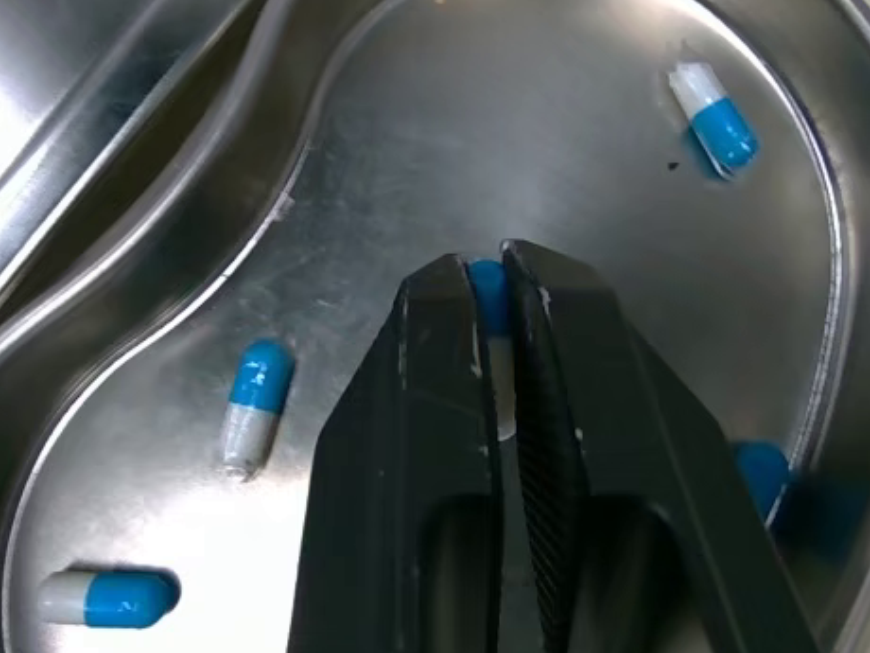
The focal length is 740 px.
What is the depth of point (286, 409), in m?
0.116
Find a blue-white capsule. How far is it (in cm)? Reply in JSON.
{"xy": [729, 142], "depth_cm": 12.2}
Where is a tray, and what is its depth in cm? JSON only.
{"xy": [447, 89], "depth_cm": 13.1}
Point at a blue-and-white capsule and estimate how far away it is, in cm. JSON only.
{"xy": [72, 597], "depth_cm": 10.5}
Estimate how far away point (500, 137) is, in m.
0.129
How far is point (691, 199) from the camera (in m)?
0.125
